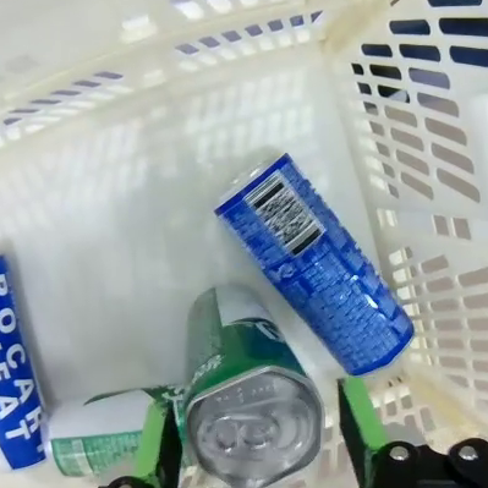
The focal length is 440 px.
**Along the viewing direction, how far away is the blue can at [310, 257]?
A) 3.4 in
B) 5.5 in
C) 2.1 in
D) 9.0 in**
D

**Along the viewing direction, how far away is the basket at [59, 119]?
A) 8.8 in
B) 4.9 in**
A

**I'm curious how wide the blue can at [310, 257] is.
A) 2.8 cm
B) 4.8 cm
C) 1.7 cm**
B

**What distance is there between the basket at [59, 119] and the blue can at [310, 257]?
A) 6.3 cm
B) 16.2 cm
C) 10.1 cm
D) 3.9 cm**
B

